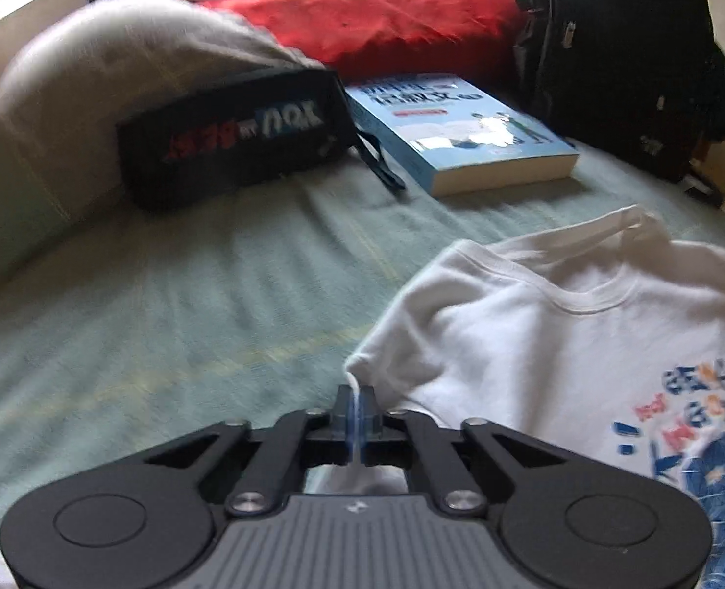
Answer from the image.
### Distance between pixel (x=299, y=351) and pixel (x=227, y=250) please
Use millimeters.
99

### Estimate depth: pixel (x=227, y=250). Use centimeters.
23.5

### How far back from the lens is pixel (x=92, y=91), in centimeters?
22.5

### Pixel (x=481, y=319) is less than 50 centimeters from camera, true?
Yes

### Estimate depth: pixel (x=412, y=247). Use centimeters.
23.7

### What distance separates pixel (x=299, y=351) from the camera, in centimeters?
18.3

